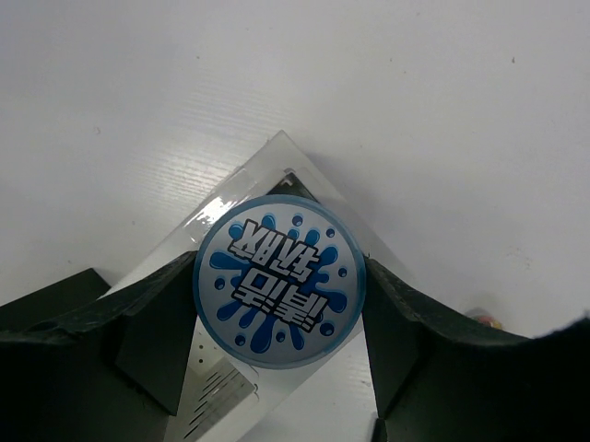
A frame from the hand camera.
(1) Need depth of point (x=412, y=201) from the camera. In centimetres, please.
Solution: 31.8 centimetres
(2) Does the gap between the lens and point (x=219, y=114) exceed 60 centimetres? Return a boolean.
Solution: false
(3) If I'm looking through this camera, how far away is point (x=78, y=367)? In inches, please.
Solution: 2.5 inches
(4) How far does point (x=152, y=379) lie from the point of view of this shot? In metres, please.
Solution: 0.097 metres
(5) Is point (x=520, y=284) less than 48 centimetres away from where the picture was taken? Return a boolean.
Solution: true
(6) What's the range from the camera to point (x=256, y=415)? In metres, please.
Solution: 0.194 metres
